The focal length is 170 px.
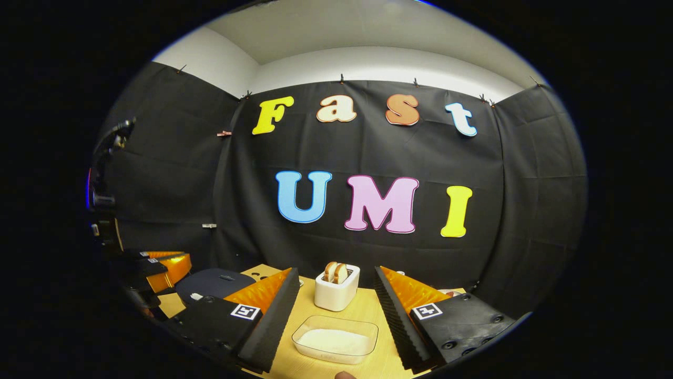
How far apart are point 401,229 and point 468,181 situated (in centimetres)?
51.0

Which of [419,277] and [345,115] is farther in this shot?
[345,115]

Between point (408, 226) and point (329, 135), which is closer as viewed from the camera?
point (408, 226)

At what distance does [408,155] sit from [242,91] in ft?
4.535

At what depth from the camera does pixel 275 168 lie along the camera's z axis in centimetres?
94.1

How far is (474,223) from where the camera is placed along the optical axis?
715mm

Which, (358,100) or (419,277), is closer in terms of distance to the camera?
(419,277)

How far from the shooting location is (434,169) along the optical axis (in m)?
0.802

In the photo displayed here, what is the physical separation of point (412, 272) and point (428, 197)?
1.560ft

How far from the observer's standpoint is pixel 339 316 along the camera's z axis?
0.495m

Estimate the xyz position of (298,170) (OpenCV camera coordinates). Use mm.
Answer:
(-221, -149, 923)

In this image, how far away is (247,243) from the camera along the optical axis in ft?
2.881

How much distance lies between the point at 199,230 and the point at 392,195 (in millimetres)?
1149

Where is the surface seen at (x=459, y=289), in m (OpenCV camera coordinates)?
(0.718, 0.639, 0.640)

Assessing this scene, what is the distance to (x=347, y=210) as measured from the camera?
865 millimetres

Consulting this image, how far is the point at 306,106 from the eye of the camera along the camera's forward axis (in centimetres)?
95.7

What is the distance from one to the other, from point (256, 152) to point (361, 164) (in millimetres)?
655

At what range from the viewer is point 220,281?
13.35 inches

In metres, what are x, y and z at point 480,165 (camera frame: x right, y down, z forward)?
(0.867, -0.194, 0.739)

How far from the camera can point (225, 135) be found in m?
0.827

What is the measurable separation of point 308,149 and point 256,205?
467mm
